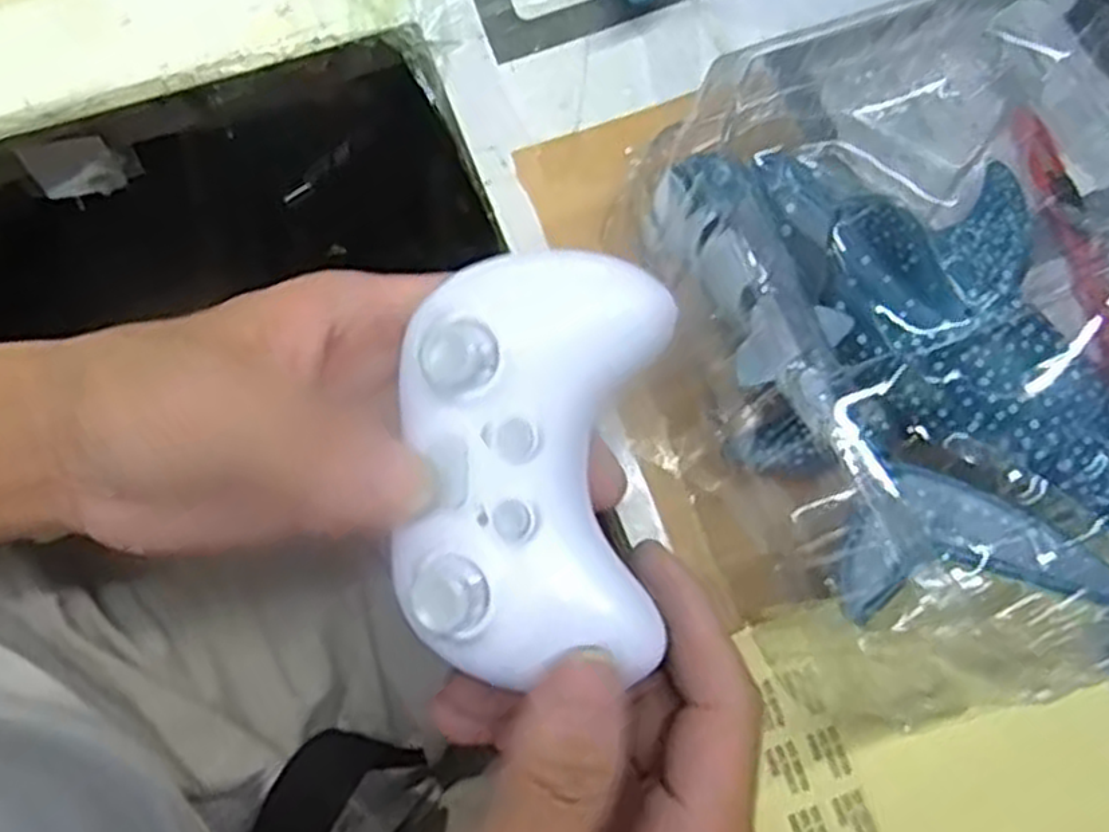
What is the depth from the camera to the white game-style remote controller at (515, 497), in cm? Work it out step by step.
Edges: (538, 254), (526, 691)
Physical size across the line of sight ~ 11.0 cm
Apparent size = sqrt((538 - 526)**2 + (691 - 254)**2) = 437 px
Focal length ~ 950 px
Distance from the camera = focal length * physical size / apparent size = 950 * 11.0 / 437 = 23.9 cm
